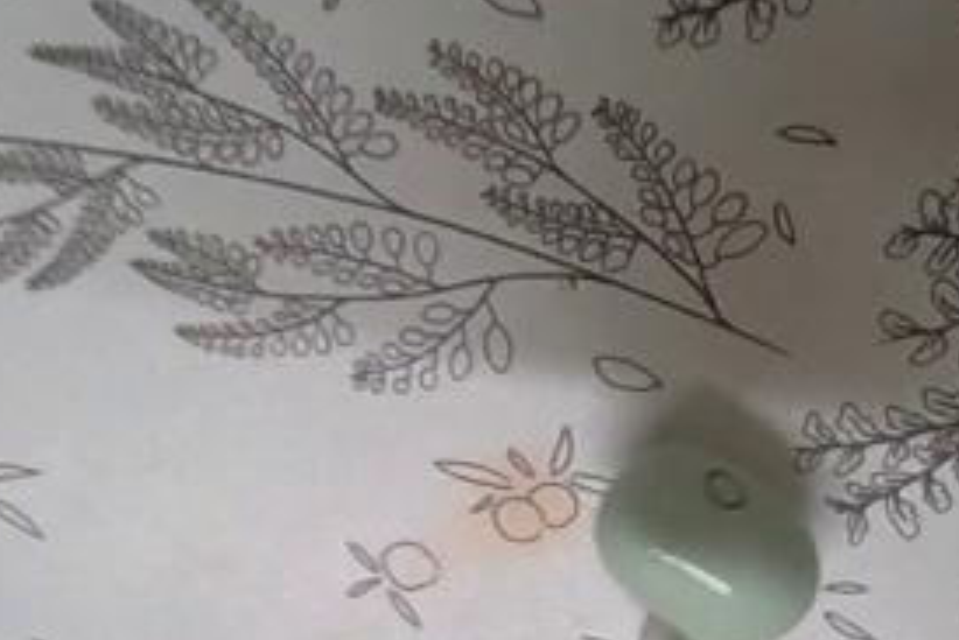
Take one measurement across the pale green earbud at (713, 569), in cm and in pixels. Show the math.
Actual span ≈ 1.7 cm
Endpoints: (634, 597), (809, 536)
Apparent span = √((809 − 634)² + (597 − 536)²) = 185 px
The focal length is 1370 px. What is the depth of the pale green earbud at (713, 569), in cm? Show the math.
Distance from the camera = focal length × actual span ÷ apparent span = 1370 × 1.7 ÷ 185 = 12.6 cm
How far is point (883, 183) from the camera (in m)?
0.120
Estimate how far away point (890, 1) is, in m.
0.115
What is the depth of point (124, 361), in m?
0.140
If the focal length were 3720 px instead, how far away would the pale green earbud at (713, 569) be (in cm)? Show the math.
Distance from the camera = focal length × actual span ÷ apparent span = 3720 × 1.7 ÷ 185 = 34.2 cm
